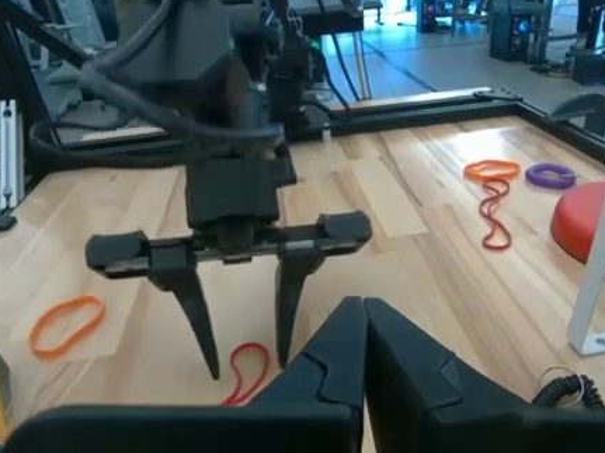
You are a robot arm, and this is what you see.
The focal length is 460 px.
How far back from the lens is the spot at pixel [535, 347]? Roughly 29.6 cm.
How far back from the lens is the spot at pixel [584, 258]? Roughly 36.5 cm.
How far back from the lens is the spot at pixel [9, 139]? Roughly 62.0 cm.
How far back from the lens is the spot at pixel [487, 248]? Roughly 40.2 cm.
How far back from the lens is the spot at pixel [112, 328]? Roughly 36.2 cm.
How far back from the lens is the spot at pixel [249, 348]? Roughly 32.6 cm.
